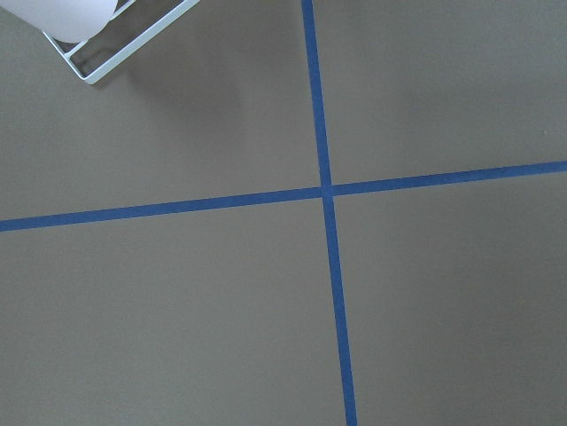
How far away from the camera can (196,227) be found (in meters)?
0.38

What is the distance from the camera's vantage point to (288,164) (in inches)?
14.90

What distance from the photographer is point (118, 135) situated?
1.236ft

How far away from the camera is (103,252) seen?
1.236 feet

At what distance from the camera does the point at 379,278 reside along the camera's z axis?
38.0 centimetres

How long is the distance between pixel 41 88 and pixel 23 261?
0.16 m

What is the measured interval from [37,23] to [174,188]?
16.1 centimetres

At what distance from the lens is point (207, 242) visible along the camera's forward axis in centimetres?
37.8

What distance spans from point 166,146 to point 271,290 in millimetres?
163

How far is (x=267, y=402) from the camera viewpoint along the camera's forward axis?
37.9 cm

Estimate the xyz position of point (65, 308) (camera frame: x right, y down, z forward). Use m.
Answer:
(-0.200, 0.085, 0.377)

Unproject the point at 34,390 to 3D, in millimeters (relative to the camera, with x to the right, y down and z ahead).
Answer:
(-230, 161, 377)

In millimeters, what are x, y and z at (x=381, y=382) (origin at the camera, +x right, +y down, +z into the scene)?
(90, 153, 380)

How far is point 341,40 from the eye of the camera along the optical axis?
37.9 centimetres

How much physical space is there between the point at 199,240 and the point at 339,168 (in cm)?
14.4

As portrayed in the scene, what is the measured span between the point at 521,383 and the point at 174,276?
1.101 feet

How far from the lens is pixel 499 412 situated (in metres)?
0.38

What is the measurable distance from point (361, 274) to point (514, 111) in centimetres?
20.7
